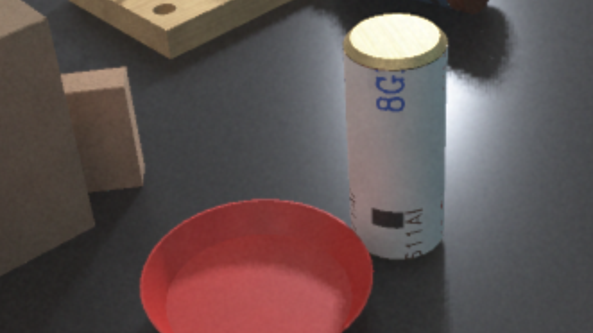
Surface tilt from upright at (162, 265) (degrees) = 32
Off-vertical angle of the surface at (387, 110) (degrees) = 0
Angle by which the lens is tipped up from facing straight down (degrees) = 53
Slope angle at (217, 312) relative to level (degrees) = 0
